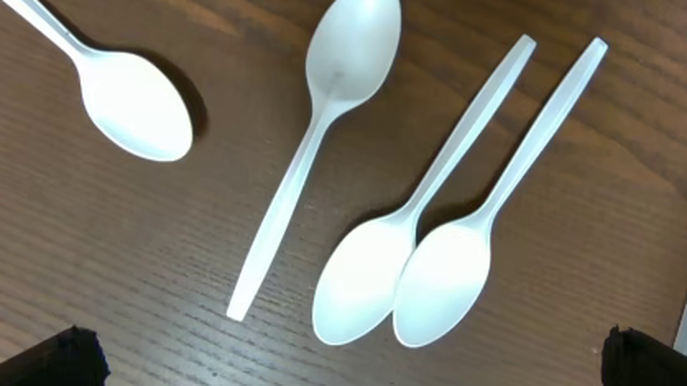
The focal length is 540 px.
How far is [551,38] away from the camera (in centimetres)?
24.8

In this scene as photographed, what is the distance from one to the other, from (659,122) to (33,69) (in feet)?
0.970

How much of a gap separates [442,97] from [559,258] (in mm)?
94

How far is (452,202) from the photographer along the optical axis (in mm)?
250

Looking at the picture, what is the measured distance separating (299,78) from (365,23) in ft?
0.130

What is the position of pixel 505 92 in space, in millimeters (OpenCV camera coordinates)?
(76, -47, 248)

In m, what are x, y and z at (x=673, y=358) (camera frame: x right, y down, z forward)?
(0.048, 0.024, 0.079)

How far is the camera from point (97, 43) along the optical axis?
245mm

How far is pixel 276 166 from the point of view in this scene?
9.79 inches

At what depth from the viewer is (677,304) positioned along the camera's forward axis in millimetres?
254

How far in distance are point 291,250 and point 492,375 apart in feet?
0.364

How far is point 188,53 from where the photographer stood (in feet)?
0.808

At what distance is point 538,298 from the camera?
0.828 ft

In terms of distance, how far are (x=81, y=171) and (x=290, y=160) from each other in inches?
3.82

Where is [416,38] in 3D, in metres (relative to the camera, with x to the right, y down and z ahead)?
(0.034, -0.072, 0.247)

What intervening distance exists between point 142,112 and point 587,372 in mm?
238

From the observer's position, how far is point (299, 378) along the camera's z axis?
25.2 cm

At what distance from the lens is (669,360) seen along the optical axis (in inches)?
3.11
